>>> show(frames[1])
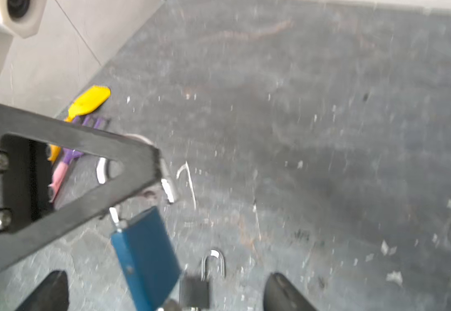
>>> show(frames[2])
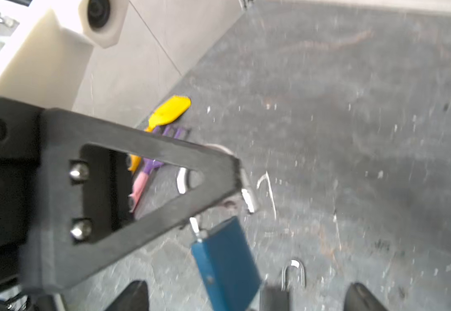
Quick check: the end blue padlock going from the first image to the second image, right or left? Right.
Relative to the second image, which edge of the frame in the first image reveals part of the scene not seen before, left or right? Right.
